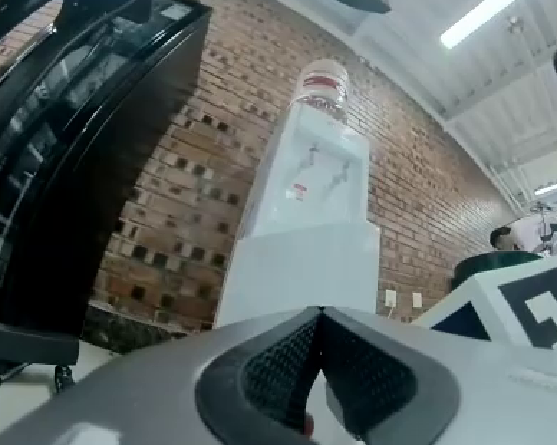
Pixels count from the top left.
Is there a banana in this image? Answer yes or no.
No.
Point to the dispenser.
(309, 201)
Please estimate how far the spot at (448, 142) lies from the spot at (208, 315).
Around 9.4 ft.
